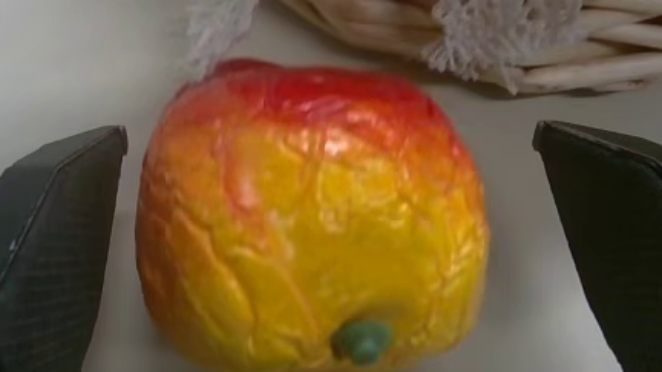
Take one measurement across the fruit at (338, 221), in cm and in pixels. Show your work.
True size ≈ 4.8 cm
Opposite edges: (137, 221), (486, 221)
Apparent size = 486 - 137 = 349 px
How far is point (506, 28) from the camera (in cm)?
10.5
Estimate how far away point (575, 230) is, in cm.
8.9
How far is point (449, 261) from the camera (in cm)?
7.7
